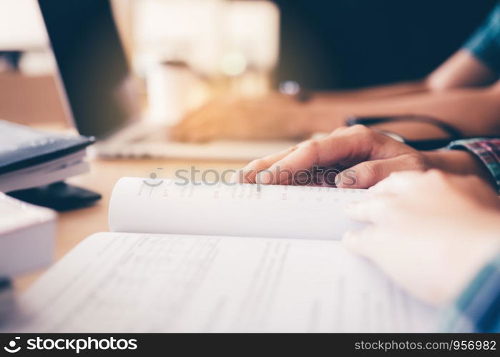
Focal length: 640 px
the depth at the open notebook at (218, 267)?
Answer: 42.8 centimeters
